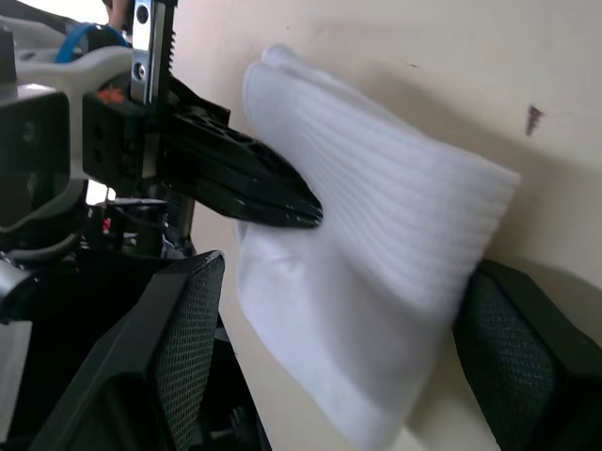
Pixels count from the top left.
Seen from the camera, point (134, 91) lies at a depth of 142 mm.
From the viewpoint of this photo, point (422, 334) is 84 mm away.
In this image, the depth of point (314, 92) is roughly 119 mm.
